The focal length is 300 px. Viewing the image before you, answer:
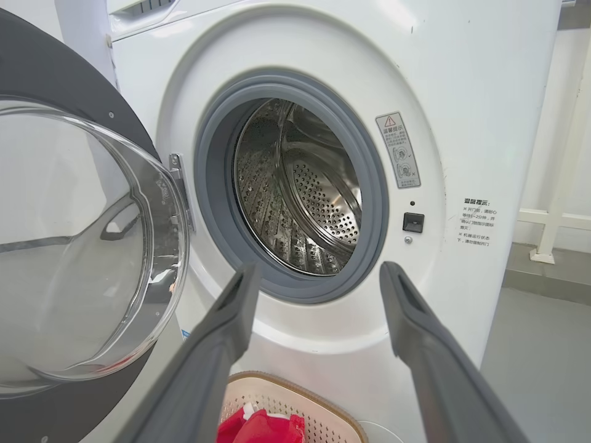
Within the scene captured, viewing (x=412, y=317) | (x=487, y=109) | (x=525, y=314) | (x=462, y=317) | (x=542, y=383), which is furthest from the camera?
(x=525, y=314)

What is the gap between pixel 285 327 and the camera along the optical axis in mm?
526

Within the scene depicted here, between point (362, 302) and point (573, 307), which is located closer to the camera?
point (362, 302)

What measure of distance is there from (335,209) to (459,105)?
564 mm

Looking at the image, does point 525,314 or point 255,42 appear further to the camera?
point 525,314

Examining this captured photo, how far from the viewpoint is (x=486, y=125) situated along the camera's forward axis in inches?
10.63

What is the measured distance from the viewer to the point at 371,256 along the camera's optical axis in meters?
0.391

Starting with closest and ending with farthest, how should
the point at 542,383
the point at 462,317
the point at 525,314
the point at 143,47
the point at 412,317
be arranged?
1. the point at 412,317
2. the point at 462,317
3. the point at 143,47
4. the point at 542,383
5. the point at 525,314

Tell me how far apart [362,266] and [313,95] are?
0.225 m

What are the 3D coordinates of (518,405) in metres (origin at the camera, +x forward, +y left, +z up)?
(0.603, -0.495, -0.408)

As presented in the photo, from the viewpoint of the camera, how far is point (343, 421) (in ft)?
1.522

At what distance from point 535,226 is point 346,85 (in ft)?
3.580

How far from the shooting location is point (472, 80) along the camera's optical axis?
268mm

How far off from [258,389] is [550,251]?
3.609 ft

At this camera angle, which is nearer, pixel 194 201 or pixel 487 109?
pixel 487 109

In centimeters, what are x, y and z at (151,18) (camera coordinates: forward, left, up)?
(47.6, 21.5, 30.4)

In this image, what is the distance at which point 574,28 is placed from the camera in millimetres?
881

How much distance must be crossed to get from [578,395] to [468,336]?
0.591 metres

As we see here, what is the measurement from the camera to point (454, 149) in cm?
29.0

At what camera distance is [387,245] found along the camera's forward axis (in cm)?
37.8

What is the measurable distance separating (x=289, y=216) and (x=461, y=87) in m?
0.621

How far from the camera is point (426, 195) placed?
33.4cm

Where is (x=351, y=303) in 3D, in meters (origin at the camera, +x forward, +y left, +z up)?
(0.437, -0.082, -0.121)
